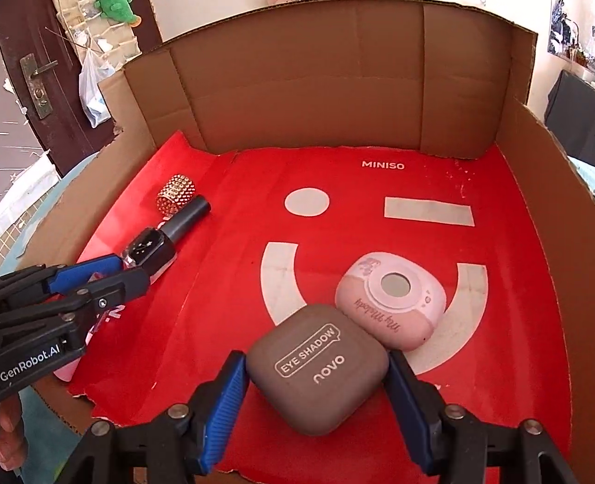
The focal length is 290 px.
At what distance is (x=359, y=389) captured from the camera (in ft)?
0.297

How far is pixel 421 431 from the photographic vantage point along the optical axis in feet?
0.203

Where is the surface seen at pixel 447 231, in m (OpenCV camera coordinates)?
(0.098, -0.010, 0.169)

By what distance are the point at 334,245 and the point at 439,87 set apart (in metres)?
0.150

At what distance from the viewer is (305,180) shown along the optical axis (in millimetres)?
222

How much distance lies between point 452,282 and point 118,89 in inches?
13.39

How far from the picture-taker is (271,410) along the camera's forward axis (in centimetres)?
11.4

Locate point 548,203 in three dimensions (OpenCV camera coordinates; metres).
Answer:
(0.138, -0.028, 0.111)

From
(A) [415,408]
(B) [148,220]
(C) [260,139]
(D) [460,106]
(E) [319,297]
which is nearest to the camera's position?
(A) [415,408]

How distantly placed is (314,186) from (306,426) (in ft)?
0.557

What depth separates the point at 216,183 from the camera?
0.243 m

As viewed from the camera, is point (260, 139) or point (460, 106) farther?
point (260, 139)

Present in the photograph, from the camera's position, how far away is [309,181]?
0.221m

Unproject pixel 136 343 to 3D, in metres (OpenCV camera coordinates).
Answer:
(-0.103, 0.059, 0.149)

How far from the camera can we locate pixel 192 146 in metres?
0.281

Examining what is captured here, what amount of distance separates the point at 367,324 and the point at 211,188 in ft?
0.600

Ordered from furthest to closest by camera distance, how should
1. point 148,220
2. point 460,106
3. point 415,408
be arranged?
point 148,220, point 460,106, point 415,408

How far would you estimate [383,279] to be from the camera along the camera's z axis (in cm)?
12.1

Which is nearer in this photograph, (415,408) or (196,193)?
(415,408)

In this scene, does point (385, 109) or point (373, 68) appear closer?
point (373, 68)

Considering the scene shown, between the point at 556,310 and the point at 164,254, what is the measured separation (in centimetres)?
23.8

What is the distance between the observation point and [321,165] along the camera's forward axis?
9.19 inches

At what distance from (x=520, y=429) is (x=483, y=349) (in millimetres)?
69
